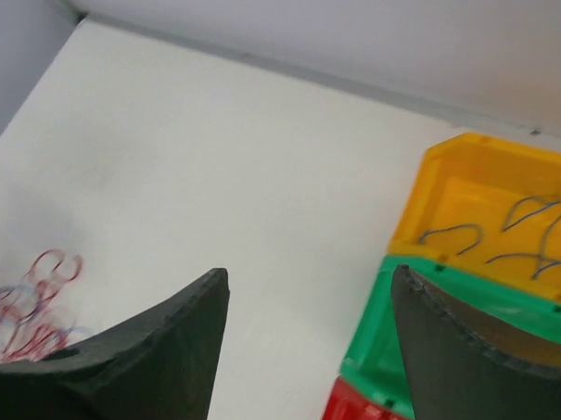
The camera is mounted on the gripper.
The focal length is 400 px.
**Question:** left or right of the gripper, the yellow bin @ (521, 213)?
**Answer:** right

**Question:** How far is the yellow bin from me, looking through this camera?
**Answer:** approximately 0.393 m

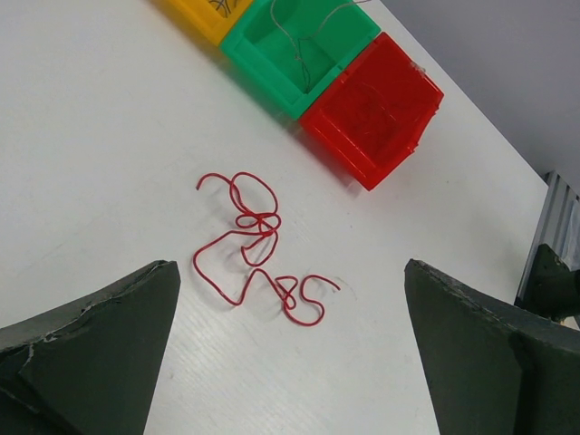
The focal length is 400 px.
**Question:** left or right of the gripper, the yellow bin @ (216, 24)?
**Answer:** left

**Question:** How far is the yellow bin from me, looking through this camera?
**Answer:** approximately 0.432 m

